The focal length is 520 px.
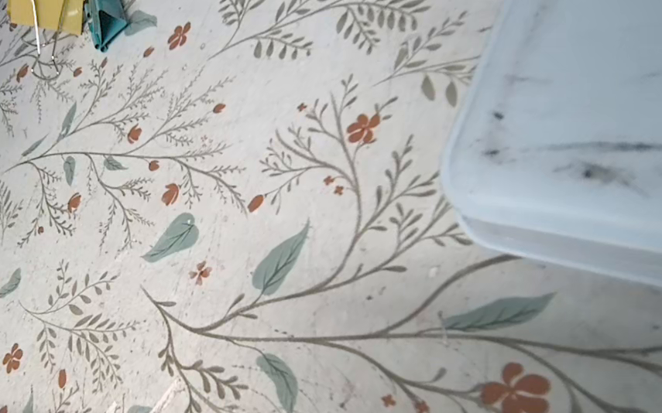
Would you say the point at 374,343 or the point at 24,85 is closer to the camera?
the point at 374,343

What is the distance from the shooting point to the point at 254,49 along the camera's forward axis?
10.76 inches

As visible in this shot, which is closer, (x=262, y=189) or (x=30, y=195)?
(x=262, y=189)

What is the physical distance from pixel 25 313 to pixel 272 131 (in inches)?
6.82

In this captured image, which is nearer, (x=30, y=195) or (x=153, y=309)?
(x=153, y=309)

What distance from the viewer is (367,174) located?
0.22 meters

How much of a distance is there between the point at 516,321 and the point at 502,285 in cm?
1.1

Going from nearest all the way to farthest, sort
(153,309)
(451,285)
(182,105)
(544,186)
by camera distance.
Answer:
(544,186)
(451,285)
(153,309)
(182,105)

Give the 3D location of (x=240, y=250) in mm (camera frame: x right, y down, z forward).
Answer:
(-40, 17, 224)

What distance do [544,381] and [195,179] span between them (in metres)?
0.16

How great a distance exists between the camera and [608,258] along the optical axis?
158mm

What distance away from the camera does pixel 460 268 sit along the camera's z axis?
0.19 metres

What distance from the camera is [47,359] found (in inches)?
9.56

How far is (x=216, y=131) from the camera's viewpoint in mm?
260

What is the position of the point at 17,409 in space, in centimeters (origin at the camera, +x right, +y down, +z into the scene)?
(-16.5, 10.0, 23.7)

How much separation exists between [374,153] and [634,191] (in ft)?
0.29

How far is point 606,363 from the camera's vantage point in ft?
0.53

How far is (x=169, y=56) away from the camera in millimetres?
302

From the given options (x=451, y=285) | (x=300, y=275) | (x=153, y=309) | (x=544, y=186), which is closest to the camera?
(x=544, y=186)

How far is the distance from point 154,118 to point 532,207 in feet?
0.66

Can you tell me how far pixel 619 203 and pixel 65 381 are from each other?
227mm

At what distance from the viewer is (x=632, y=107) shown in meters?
0.16

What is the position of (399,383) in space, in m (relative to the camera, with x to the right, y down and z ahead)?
(0.020, 0.054, 0.177)
